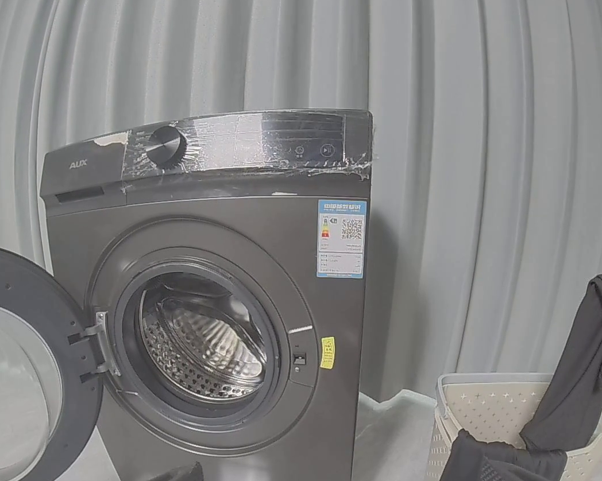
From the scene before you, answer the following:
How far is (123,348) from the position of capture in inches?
19.76

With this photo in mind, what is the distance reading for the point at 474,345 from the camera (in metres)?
0.967

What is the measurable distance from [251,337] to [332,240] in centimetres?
22.4

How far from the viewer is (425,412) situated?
0.921m

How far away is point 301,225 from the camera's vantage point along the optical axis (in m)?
0.429

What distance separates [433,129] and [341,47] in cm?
40.4

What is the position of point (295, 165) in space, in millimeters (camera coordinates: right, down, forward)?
(-8, -102, 412)

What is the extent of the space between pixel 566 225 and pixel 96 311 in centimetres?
142.9

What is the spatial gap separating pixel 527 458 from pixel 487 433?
0.303 metres

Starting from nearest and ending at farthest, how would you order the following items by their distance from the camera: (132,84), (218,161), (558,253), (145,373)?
(218,161), (145,373), (558,253), (132,84)

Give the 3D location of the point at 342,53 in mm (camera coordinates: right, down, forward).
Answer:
(114, -591, 885)

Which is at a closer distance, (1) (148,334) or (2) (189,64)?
(1) (148,334)

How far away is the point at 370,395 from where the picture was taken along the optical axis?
1.020 metres

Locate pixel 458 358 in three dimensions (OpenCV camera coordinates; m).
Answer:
(0.610, 0.437, 0.984)

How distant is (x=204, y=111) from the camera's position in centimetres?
96.1

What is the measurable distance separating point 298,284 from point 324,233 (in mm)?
84

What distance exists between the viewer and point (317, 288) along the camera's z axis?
435 mm

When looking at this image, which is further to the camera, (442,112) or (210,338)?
(442,112)

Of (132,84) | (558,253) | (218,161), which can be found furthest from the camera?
(132,84)

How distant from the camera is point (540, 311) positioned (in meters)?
0.894

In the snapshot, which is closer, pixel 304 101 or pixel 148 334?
pixel 148 334

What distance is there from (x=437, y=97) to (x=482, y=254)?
1.888 feet

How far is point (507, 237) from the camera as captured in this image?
0.899m
